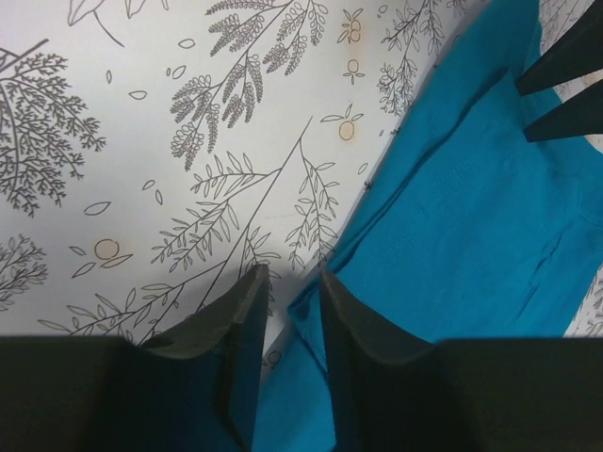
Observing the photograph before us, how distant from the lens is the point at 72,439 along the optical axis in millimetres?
28

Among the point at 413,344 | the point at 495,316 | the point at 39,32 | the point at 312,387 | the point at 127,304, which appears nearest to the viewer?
the point at 413,344

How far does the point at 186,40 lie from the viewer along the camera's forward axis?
126mm

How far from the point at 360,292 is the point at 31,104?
0.141 meters

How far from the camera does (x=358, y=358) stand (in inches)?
2.38

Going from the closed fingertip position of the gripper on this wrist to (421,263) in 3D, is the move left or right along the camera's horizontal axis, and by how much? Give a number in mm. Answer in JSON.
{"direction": "right", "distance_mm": 64}

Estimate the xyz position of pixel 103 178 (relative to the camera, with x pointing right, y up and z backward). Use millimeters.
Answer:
(-63, 17, -120)

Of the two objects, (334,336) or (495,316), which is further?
(495,316)

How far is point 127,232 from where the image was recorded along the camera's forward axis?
0.126 m

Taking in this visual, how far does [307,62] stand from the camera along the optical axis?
0.489 feet

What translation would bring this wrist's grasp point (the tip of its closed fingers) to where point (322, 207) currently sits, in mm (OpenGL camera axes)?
(14, 28, -13)

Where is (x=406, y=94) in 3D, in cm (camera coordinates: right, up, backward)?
(5.4, 6.5, -17.6)

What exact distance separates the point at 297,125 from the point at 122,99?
0.214ft

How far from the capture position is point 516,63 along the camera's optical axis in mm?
192

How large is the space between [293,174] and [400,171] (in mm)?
55

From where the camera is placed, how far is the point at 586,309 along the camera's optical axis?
0.988 ft

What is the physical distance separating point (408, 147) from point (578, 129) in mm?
83

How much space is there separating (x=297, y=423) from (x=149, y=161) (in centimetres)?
12.4

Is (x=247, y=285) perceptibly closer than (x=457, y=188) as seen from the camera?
Yes

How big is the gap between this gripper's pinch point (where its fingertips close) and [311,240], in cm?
2.0

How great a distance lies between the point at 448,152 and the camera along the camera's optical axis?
179 millimetres

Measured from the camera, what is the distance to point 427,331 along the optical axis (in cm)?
18.8

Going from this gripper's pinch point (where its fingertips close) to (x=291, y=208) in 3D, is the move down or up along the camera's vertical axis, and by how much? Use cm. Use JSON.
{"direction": "up", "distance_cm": 2.7}

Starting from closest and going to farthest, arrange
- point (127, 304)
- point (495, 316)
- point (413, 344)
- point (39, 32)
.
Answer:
point (413, 344)
point (39, 32)
point (127, 304)
point (495, 316)

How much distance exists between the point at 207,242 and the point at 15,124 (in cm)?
6.9

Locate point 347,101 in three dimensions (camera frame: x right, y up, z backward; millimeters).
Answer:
(23, 56, -161)
